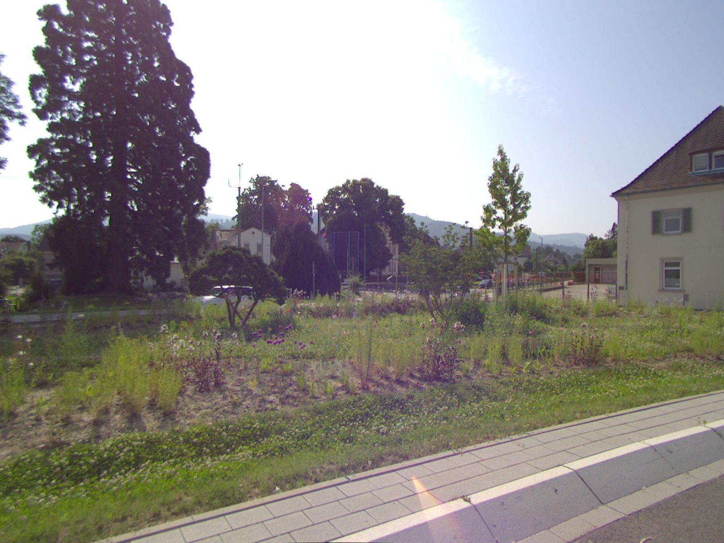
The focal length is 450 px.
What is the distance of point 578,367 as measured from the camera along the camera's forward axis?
283 inches

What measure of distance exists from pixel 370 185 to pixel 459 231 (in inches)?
2595

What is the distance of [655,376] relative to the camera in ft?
22.3

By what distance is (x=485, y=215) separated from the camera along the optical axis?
17614mm

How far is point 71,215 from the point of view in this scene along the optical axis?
3362cm

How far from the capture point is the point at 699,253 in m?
32.9

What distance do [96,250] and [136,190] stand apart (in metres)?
7.24

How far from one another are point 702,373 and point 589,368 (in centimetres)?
153

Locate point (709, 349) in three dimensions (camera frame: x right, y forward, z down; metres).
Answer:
(6.89, 9.21, 1.48)

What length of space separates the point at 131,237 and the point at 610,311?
1193 inches

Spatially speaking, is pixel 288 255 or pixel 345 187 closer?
pixel 288 255

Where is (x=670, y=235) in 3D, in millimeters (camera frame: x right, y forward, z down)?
(22748, 34185, -2506)

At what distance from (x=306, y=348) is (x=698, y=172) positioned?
119ft

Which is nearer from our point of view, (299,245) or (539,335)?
(539,335)

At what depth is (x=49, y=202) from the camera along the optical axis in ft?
102

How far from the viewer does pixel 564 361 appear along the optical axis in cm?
754

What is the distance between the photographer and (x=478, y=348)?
8712 mm

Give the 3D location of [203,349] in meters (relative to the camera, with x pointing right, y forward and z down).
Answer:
(-2.78, 7.64, 1.31)

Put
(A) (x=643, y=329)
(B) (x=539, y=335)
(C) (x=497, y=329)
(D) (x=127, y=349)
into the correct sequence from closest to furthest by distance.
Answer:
(D) (x=127, y=349) < (C) (x=497, y=329) < (B) (x=539, y=335) < (A) (x=643, y=329)

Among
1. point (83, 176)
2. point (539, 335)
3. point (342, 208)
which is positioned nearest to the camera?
point (539, 335)

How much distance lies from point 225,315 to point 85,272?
2654 centimetres

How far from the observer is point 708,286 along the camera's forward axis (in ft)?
107

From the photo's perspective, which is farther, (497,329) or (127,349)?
(497,329)
